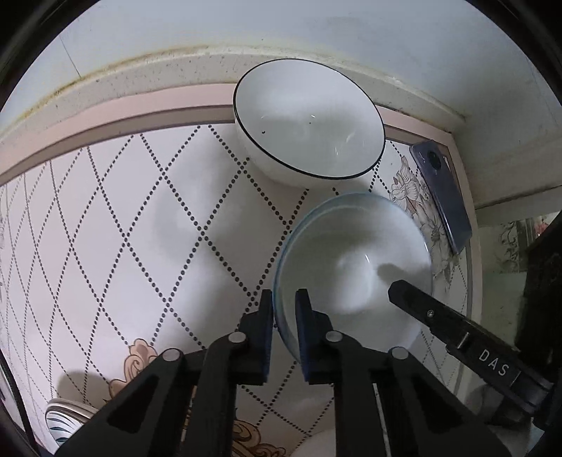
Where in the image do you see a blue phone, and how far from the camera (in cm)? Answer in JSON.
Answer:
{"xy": [444, 195], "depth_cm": 22.2}

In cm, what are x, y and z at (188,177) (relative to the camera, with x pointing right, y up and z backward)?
(-7.5, 5.0, -15.7)

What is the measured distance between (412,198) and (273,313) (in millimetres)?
206

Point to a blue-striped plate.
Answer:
[65,424]

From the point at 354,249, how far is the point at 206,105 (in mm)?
186

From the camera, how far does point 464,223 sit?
231 mm

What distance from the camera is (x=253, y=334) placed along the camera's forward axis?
0.266 ft

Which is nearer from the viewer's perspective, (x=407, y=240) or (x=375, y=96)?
(x=407, y=240)

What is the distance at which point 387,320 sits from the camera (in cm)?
14.9

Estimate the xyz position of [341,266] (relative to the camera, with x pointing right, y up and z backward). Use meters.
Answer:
(0.047, -0.022, -0.166)

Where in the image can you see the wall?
(245, 27)

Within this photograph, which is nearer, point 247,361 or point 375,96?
point 247,361

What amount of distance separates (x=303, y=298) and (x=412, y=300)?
0.09 meters

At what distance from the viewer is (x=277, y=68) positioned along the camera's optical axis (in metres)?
0.13

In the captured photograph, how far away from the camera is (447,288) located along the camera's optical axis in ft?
0.70

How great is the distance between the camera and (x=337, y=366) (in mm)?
63

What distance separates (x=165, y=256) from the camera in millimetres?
147

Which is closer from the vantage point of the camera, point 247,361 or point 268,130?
point 247,361

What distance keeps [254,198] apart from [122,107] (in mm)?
178

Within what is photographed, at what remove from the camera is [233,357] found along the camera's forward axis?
0.07m
